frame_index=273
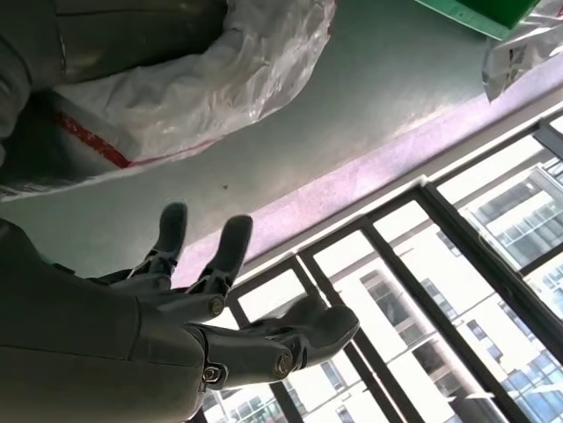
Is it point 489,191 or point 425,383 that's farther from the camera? Looks like point 489,191.
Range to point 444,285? Point 444,285 sits about 3.17 m away.
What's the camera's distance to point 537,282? 3.23 m or so.
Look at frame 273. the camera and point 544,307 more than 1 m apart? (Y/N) Y
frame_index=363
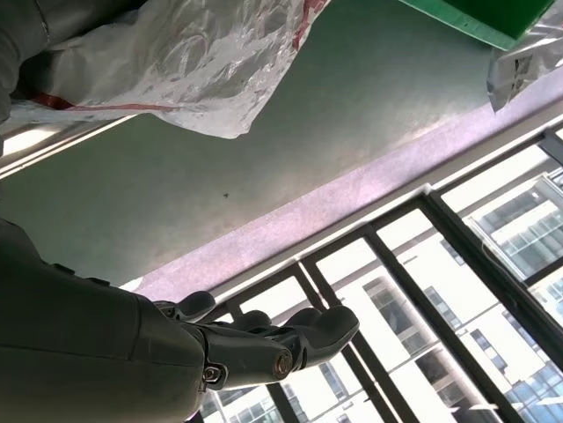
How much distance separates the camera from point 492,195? 3.68 m from the camera.
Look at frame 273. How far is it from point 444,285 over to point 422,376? Around 0.76 m.
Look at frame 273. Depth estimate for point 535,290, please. Looks like 3.20 m.
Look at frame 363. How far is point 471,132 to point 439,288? Estimated: 1.30 m.
